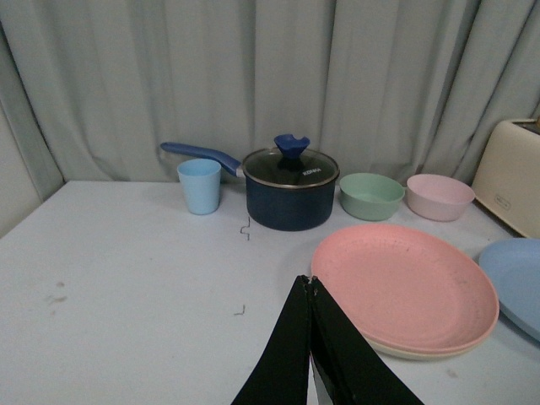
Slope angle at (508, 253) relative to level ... 38 deg
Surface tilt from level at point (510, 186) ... 87 deg
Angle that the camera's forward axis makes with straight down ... 60 deg
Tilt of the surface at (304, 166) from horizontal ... 5 deg
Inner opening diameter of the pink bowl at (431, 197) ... 0.119 m
